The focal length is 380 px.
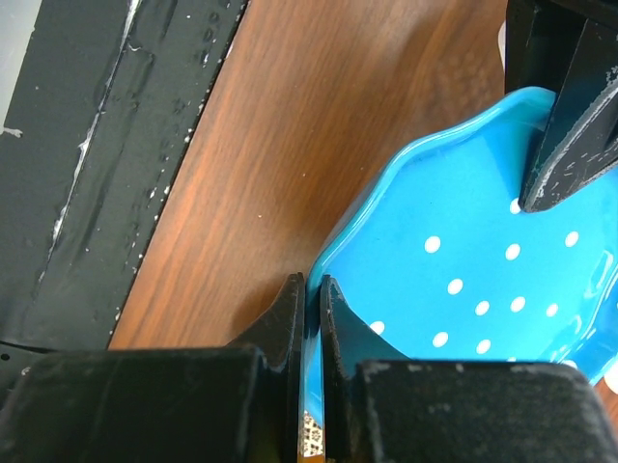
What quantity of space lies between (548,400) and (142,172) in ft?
0.972

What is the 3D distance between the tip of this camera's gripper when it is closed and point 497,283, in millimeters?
103

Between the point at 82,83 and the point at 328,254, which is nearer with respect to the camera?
the point at 328,254

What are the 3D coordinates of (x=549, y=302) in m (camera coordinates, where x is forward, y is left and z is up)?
(0.211, -0.130, -0.036)

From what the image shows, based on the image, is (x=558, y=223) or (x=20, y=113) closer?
(x=558, y=223)

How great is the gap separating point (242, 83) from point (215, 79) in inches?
0.77

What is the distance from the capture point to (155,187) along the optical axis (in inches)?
11.25

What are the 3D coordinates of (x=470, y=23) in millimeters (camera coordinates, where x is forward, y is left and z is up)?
(295, -121, 168)

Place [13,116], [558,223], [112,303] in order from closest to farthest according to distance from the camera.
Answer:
[558,223]
[13,116]
[112,303]

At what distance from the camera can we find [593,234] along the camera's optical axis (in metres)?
0.195

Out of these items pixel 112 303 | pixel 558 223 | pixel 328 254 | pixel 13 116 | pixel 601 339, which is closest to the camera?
pixel 328 254

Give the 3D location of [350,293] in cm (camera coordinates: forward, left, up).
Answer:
(16.2, -1.4, -2.4)

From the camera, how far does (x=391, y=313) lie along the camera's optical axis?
179 mm

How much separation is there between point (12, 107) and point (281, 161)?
18.3 cm

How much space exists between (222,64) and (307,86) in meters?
0.063

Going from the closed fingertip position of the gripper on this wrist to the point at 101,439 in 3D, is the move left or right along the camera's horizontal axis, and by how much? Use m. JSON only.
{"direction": "left", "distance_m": 0.016}

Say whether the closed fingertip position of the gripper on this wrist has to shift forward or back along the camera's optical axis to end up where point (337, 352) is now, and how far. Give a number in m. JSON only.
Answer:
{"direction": "back", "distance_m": 0.075}

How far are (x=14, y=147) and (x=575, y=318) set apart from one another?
375 millimetres

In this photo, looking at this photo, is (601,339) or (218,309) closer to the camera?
(601,339)

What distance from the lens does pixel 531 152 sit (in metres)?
0.160

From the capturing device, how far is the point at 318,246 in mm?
328

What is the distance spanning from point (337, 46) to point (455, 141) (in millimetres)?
177

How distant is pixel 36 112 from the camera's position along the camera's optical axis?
0.252 m

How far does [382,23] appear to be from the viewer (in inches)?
11.16

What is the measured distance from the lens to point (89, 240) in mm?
286

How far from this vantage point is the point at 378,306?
0.571ft

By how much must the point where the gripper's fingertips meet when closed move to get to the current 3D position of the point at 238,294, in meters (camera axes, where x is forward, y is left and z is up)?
(0.177, 0.065, -0.031)
